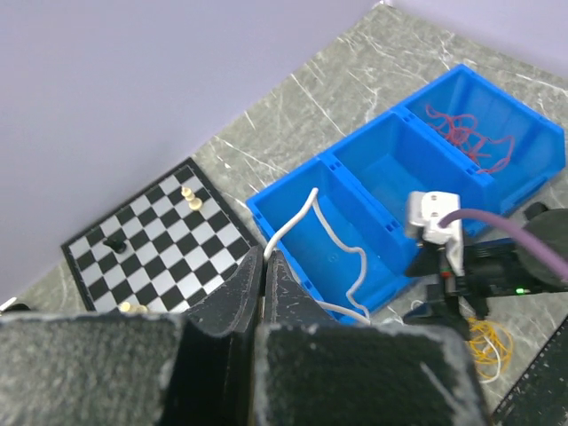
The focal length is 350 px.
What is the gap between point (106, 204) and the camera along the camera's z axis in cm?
71.1

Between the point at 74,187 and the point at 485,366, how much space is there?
0.744 meters

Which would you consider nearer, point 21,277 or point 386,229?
point 386,229

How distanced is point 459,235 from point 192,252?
0.464 meters

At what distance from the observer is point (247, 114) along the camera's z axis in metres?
0.801

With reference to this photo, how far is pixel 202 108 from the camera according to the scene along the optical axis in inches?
28.66

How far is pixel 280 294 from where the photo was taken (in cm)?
9.4

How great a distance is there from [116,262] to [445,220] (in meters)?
0.583

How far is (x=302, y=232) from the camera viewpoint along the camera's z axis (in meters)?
0.636

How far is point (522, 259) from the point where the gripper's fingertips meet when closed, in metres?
0.234

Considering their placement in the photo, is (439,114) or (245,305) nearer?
(245,305)

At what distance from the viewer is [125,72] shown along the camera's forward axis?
1.888 ft

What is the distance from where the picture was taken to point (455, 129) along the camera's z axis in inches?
25.12

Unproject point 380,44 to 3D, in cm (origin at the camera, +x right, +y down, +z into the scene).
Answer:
(23.5, -41.0, 82.9)

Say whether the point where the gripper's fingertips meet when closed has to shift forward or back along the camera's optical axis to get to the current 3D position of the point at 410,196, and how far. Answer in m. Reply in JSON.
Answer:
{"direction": "forward", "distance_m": 0.187}

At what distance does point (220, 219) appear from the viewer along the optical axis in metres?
0.659

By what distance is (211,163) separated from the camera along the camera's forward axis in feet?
2.468

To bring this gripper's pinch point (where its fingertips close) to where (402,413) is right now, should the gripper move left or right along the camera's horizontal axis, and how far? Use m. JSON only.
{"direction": "right", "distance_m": 0.016}

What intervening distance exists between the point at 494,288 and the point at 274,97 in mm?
629

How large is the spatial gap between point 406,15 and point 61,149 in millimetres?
836

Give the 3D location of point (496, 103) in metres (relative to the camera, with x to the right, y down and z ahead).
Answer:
(0.362, -0.190, 0.583)

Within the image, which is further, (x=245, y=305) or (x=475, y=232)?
(x=475, y=232)

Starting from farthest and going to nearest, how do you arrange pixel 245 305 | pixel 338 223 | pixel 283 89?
pixel 283 89 → pixel 338 223 → pixel 245 305

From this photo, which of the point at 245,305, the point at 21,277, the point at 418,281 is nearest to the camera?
the point at 245,305

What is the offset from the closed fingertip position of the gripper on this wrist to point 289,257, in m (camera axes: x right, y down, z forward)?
(0.016, 0.044, 0.354)

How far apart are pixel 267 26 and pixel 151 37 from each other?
25.3cm

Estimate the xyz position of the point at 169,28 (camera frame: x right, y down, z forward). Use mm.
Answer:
(-191, -315, 582)
